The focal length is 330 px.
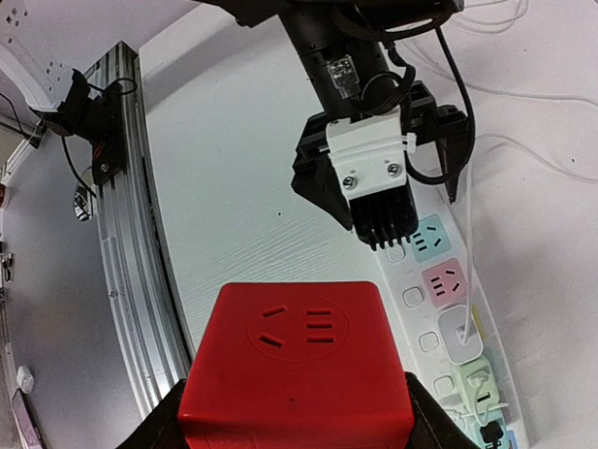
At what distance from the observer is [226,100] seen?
426 mm

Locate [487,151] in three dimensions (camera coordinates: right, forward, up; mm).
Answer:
(194, 299, 75)

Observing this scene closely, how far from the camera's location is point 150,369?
36.5cm

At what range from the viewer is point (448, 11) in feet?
0.47

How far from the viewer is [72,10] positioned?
41.2cm

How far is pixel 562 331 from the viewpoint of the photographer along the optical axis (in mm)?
239

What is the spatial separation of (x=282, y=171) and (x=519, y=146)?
0.26 metres

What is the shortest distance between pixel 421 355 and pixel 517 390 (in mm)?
114

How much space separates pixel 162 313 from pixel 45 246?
34.3cm

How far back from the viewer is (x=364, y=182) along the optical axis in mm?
176

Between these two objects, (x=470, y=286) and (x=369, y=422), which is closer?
(x=369, y=422)

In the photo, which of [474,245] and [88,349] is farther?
[88,349]

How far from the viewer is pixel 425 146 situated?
0.32 metres

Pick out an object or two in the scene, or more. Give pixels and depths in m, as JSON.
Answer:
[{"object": "red plug", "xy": [299, 367], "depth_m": 0.080}]

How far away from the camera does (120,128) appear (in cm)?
46.8

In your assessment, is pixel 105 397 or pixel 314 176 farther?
pixel 105 397

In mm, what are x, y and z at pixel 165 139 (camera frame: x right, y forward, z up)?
(-195, 451, 125)

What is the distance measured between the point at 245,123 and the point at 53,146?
1.586ft
